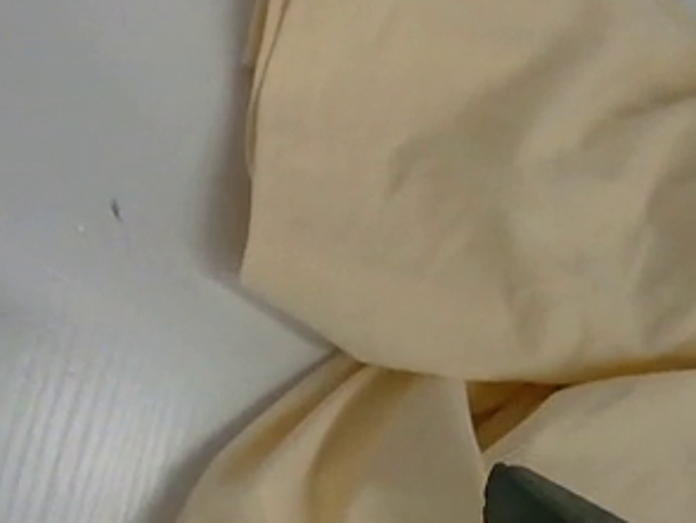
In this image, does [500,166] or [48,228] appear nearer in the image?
[48,228]

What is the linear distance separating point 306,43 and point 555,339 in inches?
4.81

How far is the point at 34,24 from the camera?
265mm

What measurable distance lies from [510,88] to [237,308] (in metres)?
0.12

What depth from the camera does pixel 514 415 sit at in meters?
0.31

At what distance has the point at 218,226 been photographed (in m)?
0.30

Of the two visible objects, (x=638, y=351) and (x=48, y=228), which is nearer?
(x=48, y=228)

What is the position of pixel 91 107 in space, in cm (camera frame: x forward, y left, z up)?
(27.4, 7.8, 4.6)

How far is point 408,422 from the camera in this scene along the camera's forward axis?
11.74 inches

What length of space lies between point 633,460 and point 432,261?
8.9cm

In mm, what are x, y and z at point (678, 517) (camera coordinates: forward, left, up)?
(310, -106, -83)

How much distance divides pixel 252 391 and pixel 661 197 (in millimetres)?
152

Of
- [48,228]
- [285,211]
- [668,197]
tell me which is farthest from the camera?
[668,197]

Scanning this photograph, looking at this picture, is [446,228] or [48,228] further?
[446,228]

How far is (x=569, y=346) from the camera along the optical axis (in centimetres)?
30.8

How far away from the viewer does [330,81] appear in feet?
1.01

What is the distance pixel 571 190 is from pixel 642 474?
0.308ft

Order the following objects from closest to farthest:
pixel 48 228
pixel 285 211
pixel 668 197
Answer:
pixel 48 228 → pixel 285 211 → pixel 668 197

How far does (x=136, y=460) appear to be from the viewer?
10.98 inches

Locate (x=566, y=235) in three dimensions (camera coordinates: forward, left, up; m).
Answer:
(0.314, -0.068, 0.008)

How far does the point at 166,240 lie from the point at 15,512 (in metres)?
0.10

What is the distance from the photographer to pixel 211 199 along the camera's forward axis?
11.62 inches

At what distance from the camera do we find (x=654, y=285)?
1.049 ft
